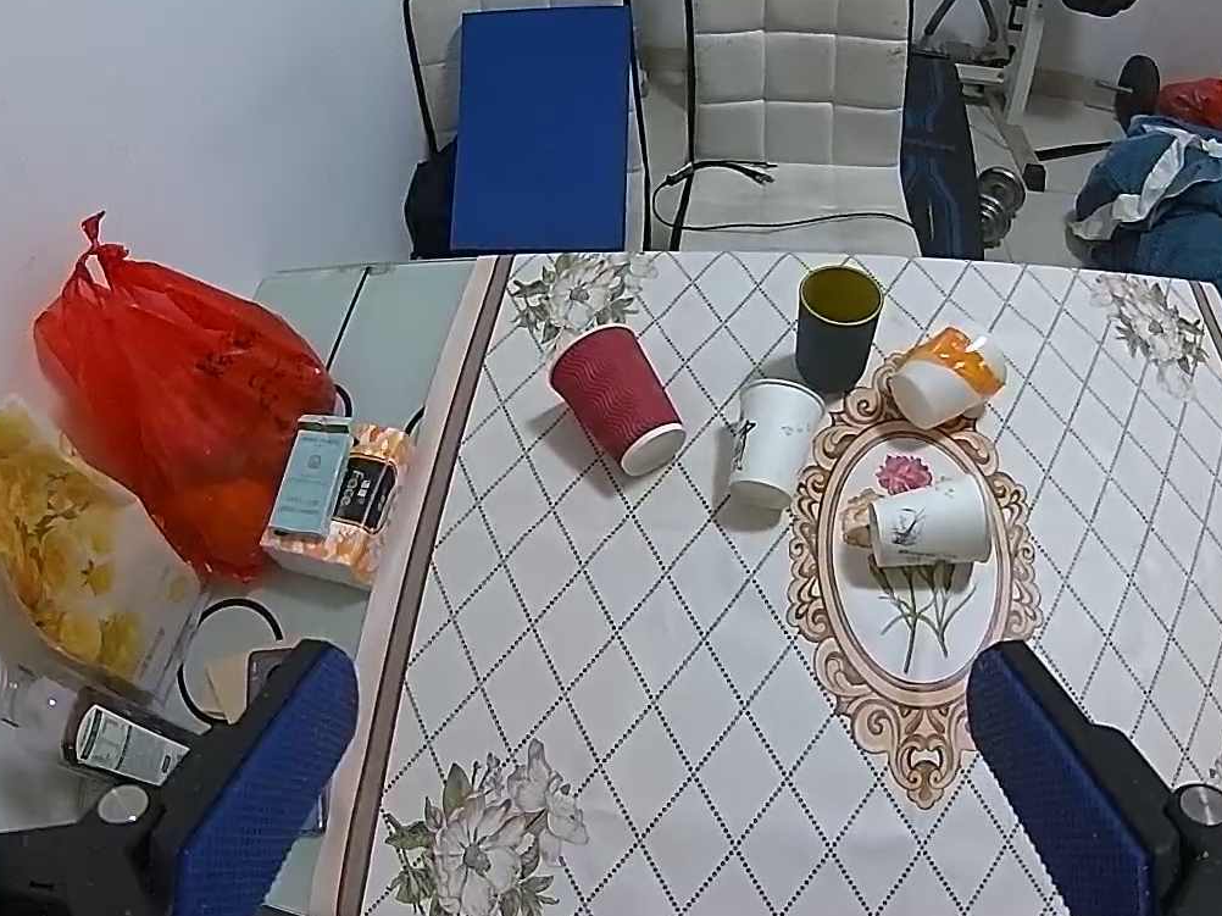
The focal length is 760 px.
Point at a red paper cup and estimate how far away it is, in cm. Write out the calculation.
Location: (601, 376)
Endpoints: (578, 337), (663, 465)
Size in pixels = sqrt((663 - 578)**2 + (465 - 337)**2) = 154 px
Actual size ~ 13.2 cm
Depth = focal length * actual size / size in pixels = 760 * 13.2 / 154 = 65.1 cm
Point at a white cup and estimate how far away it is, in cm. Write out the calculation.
Location: (784, 415)
Endpoints: (758, 506), (789, 381)
Size in pixels = sqrt((789 - 758)**2 + (506 - 381)**2) = 129 px
Actual size ~ 10.7 cm
Depth = focal length * actual size / size in pixels = 760 * 10.7 / 129 = 63.0 cm
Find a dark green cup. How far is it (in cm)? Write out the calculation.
Location: (838, 316)
Endpoints: (796, 327), (874, 334)
Size in pixels = sqrt((874 - 796)**2 + (334 - 327)**2) = 78 px
Actual size ~ 6.7 cm
Depth = focal length * actual size / size in pixels = 760 * 6.7 / 78 = 65.3 cm
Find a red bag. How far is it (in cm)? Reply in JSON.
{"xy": [188, 393], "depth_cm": 55.6}
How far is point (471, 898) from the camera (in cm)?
46.3
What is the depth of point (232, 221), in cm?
77.6
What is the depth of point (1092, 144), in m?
2.160
